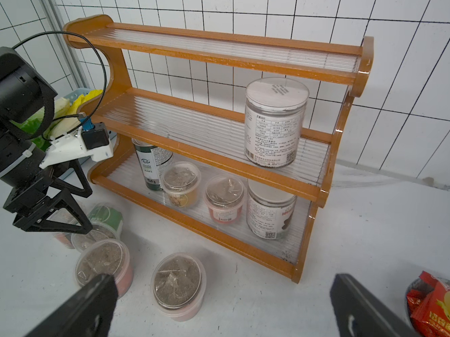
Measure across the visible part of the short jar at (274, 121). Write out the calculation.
Real size ≈ 7.7 cm
Opposite edges: (245, 118), (302, 125)
Size in pixels = sqrt((302 - 245)^2 + (125 - 118)^2) = 57 px
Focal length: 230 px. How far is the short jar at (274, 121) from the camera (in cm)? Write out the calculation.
Depth = focal length * real size / size in pixels = 230 * 7.7 / 57 = 31.1 cm
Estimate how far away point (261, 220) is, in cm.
38.3
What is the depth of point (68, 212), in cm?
33.0
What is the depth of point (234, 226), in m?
0.440
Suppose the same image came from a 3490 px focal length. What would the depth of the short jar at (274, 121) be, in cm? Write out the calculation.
Depth = focal length * real size / size in pixels = 3490 * 7.7 / 57 = 471.5 cm
